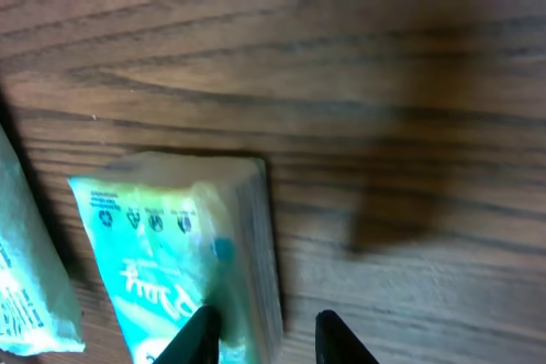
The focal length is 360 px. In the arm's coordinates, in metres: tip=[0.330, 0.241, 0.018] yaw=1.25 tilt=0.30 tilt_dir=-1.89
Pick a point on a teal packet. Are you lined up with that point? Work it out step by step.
Teal packet: at (174, 208)
Where the gripper would land: (299, 273)
Offset right in the image ≈ -0.022 m
Offset up in the image ≈ 0.036 m
Image right, in the arm's axes = (cos(yaw), sin(yaw)) = (cos(1.25), sin(1.25)) = (0.315, 0.949)
Image up, in the arm's axes = (-sin(yaw), cos(yaw)) = (-0.949, 0.315)
Move = offset right × image right + offset up × image up = -0.022 × (0.315, 0.949) + 0.036 × (-0.949, 0.315) = (-0.041, -0.010) m
Goal = tip + move = (0.330, 0.241) + (-0.041, -0.010) = (0.289, 0.231) m
Length of the move = √((-0.041)² + (-0.010)²) = 0.042 m
Lined up (within 0.02 m)? 0.042 ≥ 0.02, so no
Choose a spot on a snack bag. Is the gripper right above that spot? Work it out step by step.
Snack bag: at (2, 301)
Where the gripper would land: (299, 273)
Offset right in the image ≈ -0.109 m
Offset up in the image ≈ -0.021 m
Image right, in the arm's axes = (cos(yaw), sin(yaw)) = (cos(1.25), sin(1.25)) = (0.315, 0.949)
Image up, in the arm's axes = (-sin(yaw), cos(yaw)) = (-0.949, 0.315)
Move = offset right × image right + offset up × image up = -0.109 × (0.315, 0.949) + (-0.021) × (-0.949, 0.315) = (-0.014, -0.110) m
Goal = tip + move = (0.330, 0.241) + (-0.014, -0.110) = (0.316, 0.131) m
Length of the move = √((-0.014)² + (-0.110)²) = 0.111 m
Lined up (within 0.02 m)? 0.111 ≥ 0.02, so no
